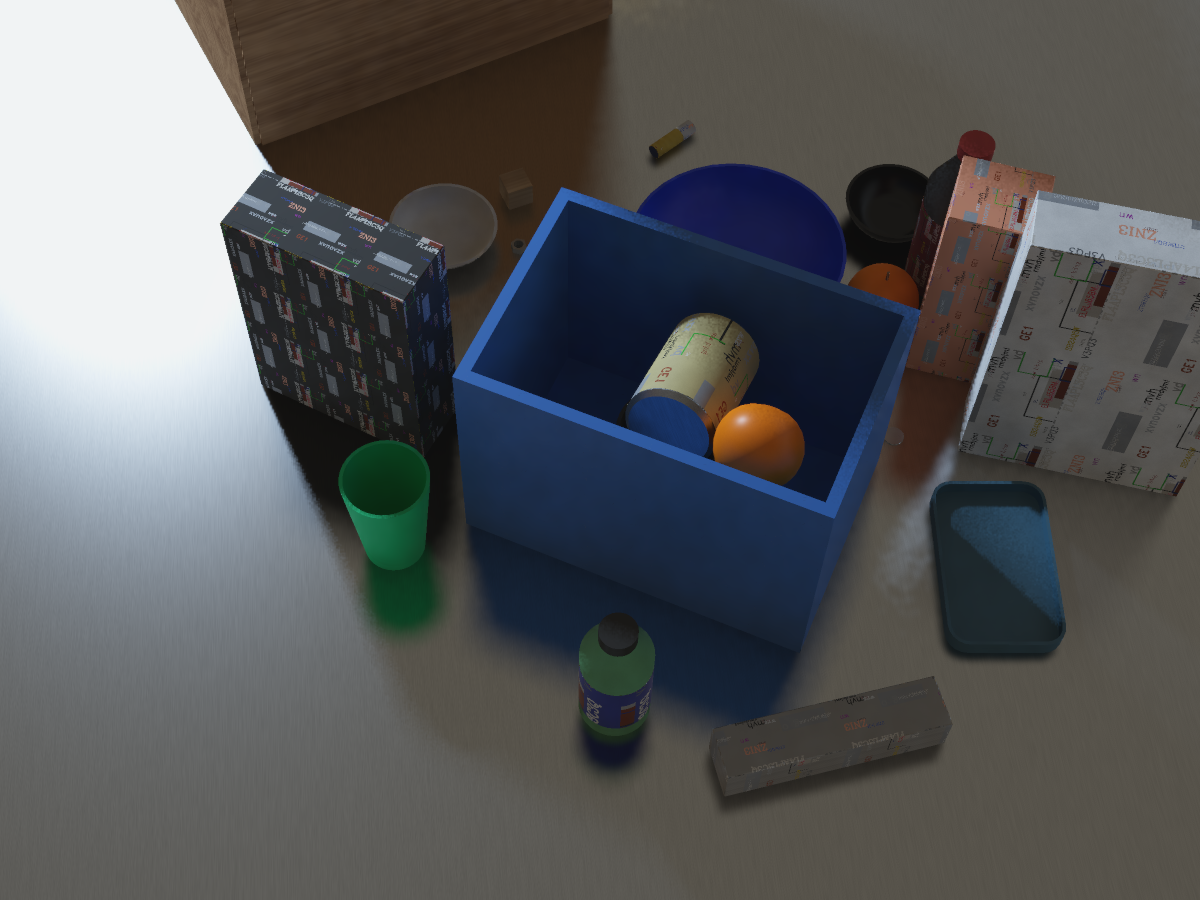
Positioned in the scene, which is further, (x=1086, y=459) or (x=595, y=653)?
(x=1086, y=459)

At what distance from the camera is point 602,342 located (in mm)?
1552

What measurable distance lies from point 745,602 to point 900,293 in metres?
0.337

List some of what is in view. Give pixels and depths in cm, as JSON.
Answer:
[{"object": "bowl", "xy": [449, 220], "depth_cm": 167.3}, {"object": "can", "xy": [694, 383], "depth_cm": 134.1}]

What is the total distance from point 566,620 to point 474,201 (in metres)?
0.438

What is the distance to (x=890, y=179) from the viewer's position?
5.552 feet

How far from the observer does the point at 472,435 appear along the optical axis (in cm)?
137.7

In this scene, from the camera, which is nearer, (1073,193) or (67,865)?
(67,865)

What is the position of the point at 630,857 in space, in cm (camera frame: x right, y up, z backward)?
(2.3, -31.0, -135.2)

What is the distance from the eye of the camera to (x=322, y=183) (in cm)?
169.9

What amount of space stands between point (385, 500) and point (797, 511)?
1.252ft

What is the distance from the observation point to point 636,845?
135.8cm

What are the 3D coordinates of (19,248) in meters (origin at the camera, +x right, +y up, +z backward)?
(-0.539, 0.187, -1.652)

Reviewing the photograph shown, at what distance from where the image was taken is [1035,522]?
1511 millimetres

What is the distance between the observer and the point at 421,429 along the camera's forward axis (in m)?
1.502

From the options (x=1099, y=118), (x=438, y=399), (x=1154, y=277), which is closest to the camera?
(x=1154, y=277)

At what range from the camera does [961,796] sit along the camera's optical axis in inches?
54.44

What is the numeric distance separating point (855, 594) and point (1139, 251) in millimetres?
365
